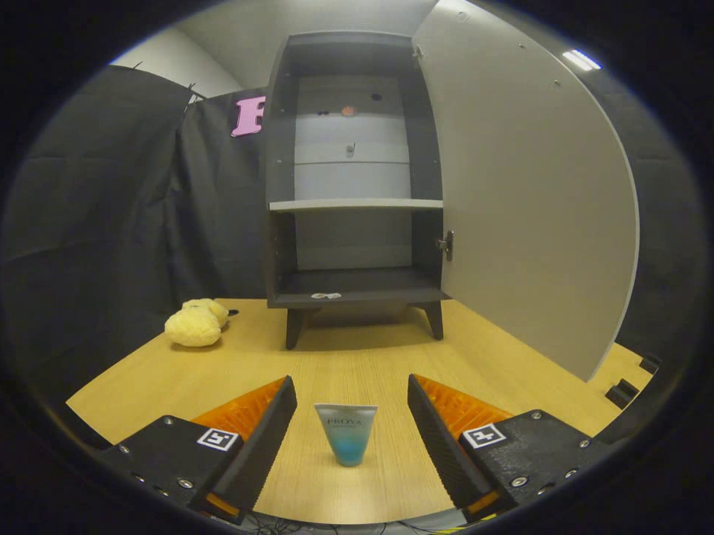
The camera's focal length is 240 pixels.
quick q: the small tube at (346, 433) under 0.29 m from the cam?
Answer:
yes
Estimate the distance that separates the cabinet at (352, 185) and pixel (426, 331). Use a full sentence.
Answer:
Pixel (426, 331) lies at a distance from the cabinet at (352, 185) of about 0.483 m.
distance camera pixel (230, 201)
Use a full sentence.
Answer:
The range from the camera to pixel (230, 201) is 0.885 m.
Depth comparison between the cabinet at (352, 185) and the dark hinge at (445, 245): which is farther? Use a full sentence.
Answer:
Of the pair the cabinet at (352, 185) and the dark hinge at (445, 245), the one farther out is the cabinet.
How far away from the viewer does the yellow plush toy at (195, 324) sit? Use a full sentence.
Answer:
The yellow plush toy at (195, 324) appears at a camera distance of 0.417 m.
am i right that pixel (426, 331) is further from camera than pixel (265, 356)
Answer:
yes
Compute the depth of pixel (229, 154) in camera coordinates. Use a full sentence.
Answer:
In camera coordinates, pixel (229, 154) has a depth of 0.893 m.
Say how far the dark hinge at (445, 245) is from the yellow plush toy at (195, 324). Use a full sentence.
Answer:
Measured point to point, the dark hinge at (445, 245) and the yellow plush toy at (195, 324) are 0.526 m apart.
